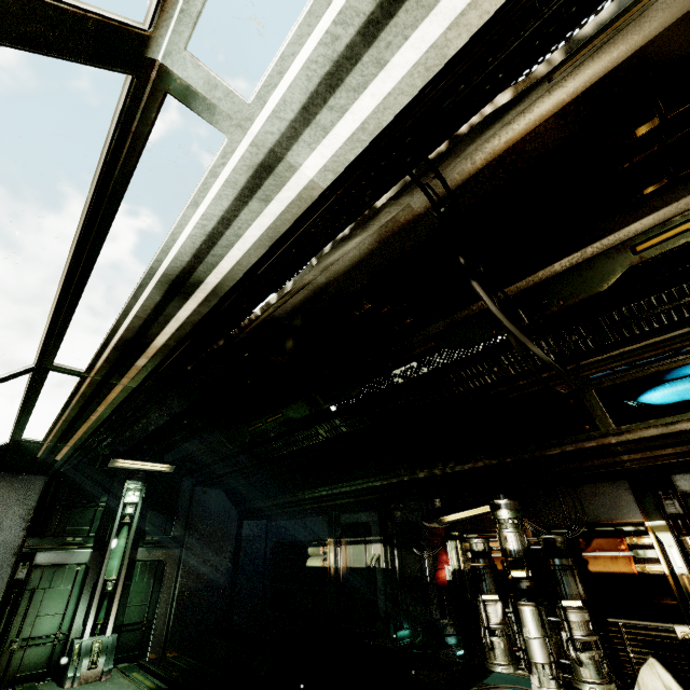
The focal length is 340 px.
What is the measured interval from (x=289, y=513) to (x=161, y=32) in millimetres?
10340

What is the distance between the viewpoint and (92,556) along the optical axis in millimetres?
8578

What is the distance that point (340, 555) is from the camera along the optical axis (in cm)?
906

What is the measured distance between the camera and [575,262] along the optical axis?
136 inches

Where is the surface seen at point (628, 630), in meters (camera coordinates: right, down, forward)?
(3.98, 4.01, 4.86)

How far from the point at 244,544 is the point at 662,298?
40.0ft

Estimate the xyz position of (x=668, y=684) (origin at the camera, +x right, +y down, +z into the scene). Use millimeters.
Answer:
(3734, 3908, 3977)

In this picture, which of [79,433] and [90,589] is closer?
[79,433]

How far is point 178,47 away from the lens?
1.39 metres

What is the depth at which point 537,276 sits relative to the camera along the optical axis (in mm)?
3633

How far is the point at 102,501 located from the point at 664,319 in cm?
1202

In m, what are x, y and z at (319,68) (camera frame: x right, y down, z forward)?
(-0.11, -1.17, 1.46)

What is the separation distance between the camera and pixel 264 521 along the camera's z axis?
1189 cm

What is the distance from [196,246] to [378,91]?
1.44 metres

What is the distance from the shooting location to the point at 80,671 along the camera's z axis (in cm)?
716

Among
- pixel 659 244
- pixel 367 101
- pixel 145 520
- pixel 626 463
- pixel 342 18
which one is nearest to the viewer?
pixel 342 18

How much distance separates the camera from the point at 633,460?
4672mm

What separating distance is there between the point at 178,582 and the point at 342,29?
1224 cm

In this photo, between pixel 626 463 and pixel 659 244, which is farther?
pixel 626 463

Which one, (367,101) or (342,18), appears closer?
(342,18)

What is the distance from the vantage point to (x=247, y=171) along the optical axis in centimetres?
185

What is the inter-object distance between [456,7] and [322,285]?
252 centimetres

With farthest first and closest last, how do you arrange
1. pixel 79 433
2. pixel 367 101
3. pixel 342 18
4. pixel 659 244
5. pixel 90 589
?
pixel 90 589 > pixel 79 433 > pixel 659 244 > pixel 367 101 > pixel 342 18
